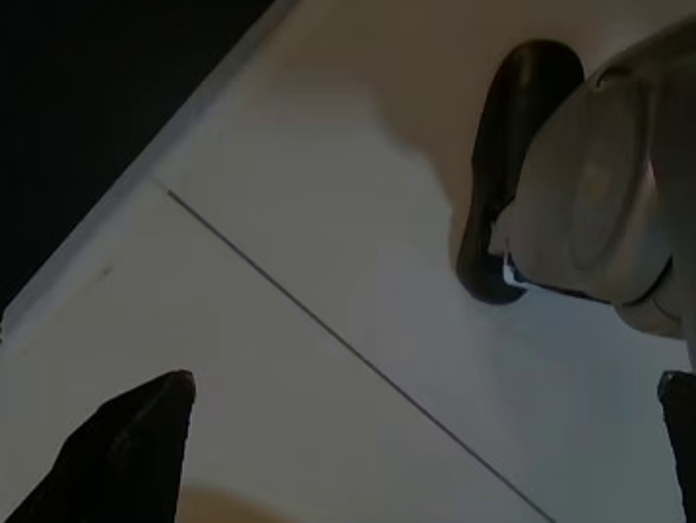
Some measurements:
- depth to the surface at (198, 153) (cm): 58.3
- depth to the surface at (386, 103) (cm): 57.3
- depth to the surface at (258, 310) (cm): 62.0
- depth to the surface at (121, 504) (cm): 8.2
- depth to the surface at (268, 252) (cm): 60.7
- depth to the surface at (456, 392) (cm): 64.1
